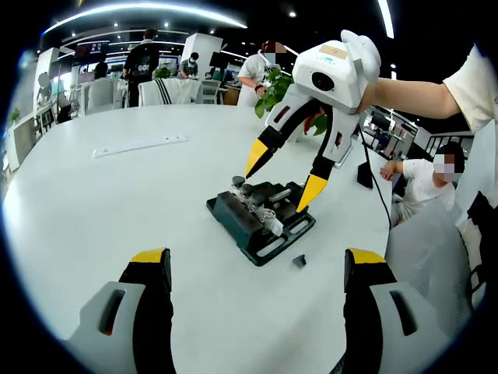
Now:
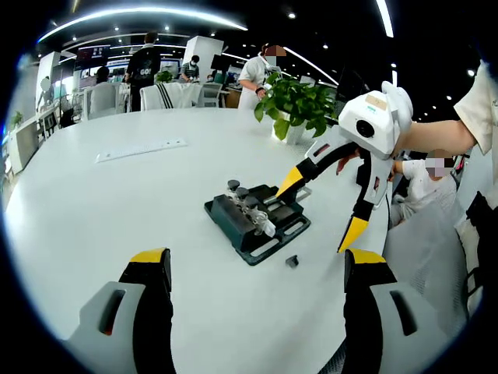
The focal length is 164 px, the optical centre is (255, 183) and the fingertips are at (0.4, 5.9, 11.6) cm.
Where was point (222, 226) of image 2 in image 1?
[226, 224]
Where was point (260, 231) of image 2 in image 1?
[266, 230]
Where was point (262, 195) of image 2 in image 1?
[267, 193]
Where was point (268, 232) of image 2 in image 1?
[276, 231]
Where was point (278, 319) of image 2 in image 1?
[281, 319]
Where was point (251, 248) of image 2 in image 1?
[257, 247]
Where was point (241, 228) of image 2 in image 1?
[248, 227]
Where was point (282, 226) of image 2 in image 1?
[288, 224]
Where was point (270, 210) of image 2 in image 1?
[276, 208]
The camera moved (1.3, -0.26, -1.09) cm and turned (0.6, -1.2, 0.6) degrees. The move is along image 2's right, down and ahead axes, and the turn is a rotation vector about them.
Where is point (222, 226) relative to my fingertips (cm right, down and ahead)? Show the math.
Same point in image 1: (226, 224)
Lens distortion: small
Corrected for the turn = (226, 224) rotated by (-0.6, 1.2, -0.6) degrees = (230, 226)
Disparity in x = 230 - 222 = 8 px, too small to triangulate
Depth by eye ≈ 23.1 cm
Right of the camera ≈ -4.8 cm
Down from the camera ≈ 6.3 cm
From the fingertips = (right, down, depth) - fingertips = (-4.8, 6.3, 23.1) - (0.4, 5.9, 11.6) = (-5.2, 0.4, 11.5) cm
Between the fingers? no
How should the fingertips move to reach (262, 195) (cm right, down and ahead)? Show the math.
Same point in image 1: (267, 193)
Lens distortion: small
Corrected for the turn = (267, 193) rotated by (-0.6, 1.2, -0.6) degrees = (271, 195)
Disparity in x = 271 - 262 = 9 px, too small to triangulate
Depth by eye ≈ 28.8 cm
Right of the camera = (x - centre x) · depth / focal length = (262 - 255) · 28.8 / 164 = 1.2 cm
Down from the camera = (y - centre y) · depth / focal length = (195 - 183) · 28.8 / 164 = 2.1 cm
From the fingertips = (right, down, depth) - fingertips = (1.2, 2.1, 28.8) - (0.4, 5.9, 11.6) = (0.8, -3.8, 17.2) cm
Between the fingers? no
